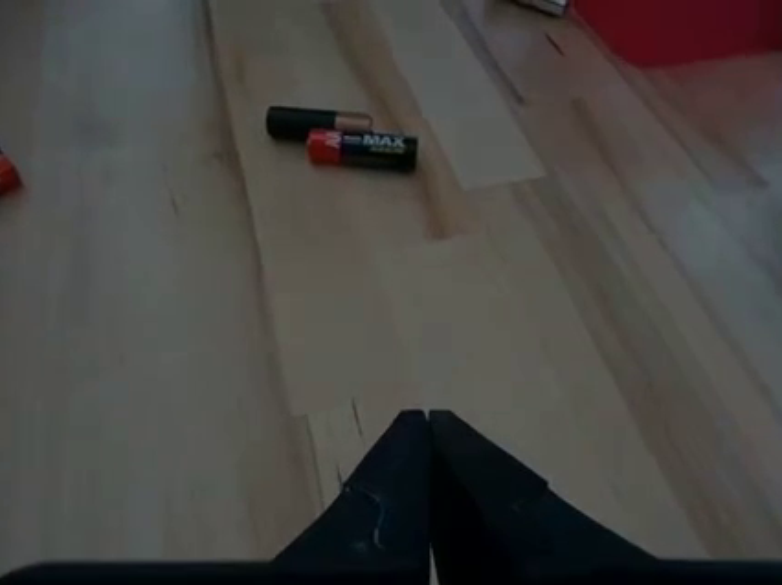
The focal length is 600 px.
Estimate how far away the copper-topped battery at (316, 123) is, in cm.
27.7
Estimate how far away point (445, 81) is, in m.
0.31
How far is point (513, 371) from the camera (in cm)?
21.1
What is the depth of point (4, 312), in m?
0.22
